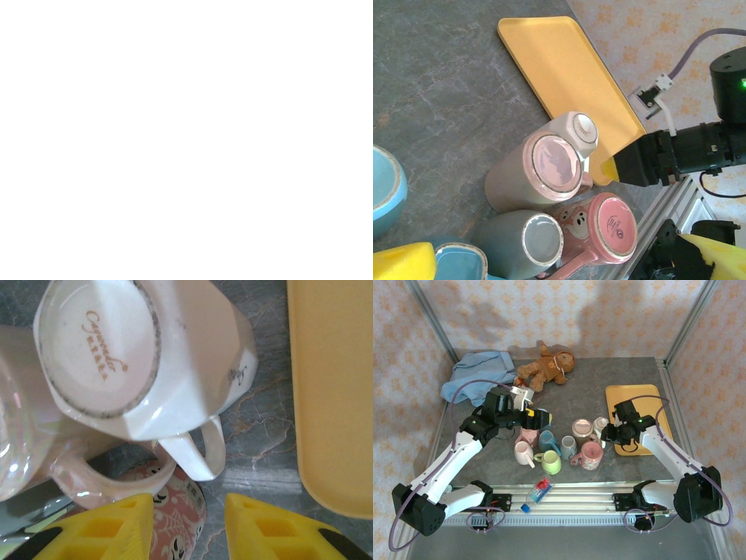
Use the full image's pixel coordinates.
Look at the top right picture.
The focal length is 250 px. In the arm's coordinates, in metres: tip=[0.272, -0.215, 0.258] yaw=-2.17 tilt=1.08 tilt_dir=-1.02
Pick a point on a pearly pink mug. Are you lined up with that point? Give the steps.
Pearly pink mug: at (552, 167)
Going straight down, the gripper lands at: (443, 268)
Error right in the image ≈ 0.096 m
Error up in the image ≈ 0.107 m
Image right, in the arm's axes = (cos(yaw), sin(yaw)) = (cos(-2.17), sin(-2.17)) = (-0.564, -0.826)
Image up, in the arm's axes = (-sin(yaw), cos(yaw)) = (0.826, -0.564)
Move = error right · image right + error up · image up = 0.096 · (-0.564, -0.826) + 0.107 · (0.826, -0.564) = (0.034, -0.140) m
New position = tip + move = (0.272, -0.215) + (0.034, -0.140) = (0.306, -0.355) m
Distance to move = √(0.034² + (-0.140)²) = 0.144 m
Lined up (within 0.02 m)? 0.144 ≥ 0.02, so no
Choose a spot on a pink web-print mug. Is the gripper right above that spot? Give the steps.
Pink web-print mug: at (613, 227)
Going straight down, the gripper lands at: (443, 268)
Error right in the image ≈ 0.190 m
Error up in the image ≈ 0.052 m
Image right, in the arm's axes = (cos(yaw), sin(yaw)) = (cos(-2.17), sin(-2.17)) = (-0.564, -0.826)
Image up, in the arm's axes = (-sin(yaw), cos(yaw)) = (0.826, -0.564)
Move = error right · image right + error up · image up = 0.190 · (-0.564, -0.826) + 0.052 · (0.826, -0.564) = (-0.064, -0.186) m
New position = tip + move = (0.272, -0.215) + (-0.064, -0.186) = (0.208, -0.401) m
Distance to move = √((-0.064)² + (-0.186)²) = 0.197 m
Lined up (within 0.02 m)? 0.197 ≥ 0.02, so no
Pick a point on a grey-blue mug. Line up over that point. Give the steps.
Grey-blue mug: at (539, 240)
Going straight down, the gripper lands at: (443, 268)
Error right in the image ≈ 0.090 m
Error up in the image ≈ 0.029 m
Image right, in the arm's axes = (cos(yaw), sin(yaw)) = (cos(-2.17), sin(-2.17)) = (-0.564, -0.826)
Image up, in the arm's axes = (-sin(yaw), cos(yaw)) = (0.826, -0.564)
Move = error right · image right + error up · image up = 0.090 · (-0.564, -0.826) + 0.029 · (0.826, -0.564) = (-0.027, -0.091) m
New position = tip + move = (0.272, -0.215) + (-0.027, -0.091) = (0.245, -0.306) m
Distance to move = √((-0.027)² + (-0.091)²) = 0.095 m
Lined up before moving (within 0.02 m)? 0.095 ≥ 0.02, so no
